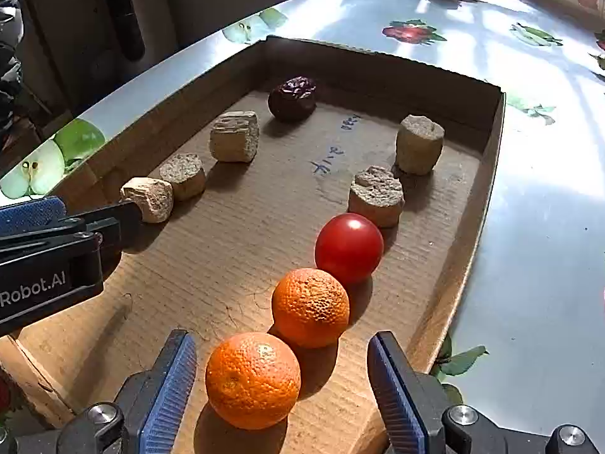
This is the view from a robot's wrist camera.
To get to the whole pale chunk near (420, 138) in this view, which way must the smaller dark fruit near (293, 98) slide, left or right?

Right

Would the small orange near (308, 298) be narrow enough to fit between fingers spread 5 centimeters apart?

Yep

Assuming the whole pale chunk near (420, 138) stays put, should the small orange near (308, 298) be carried down or up in the picture to reach it?

Up

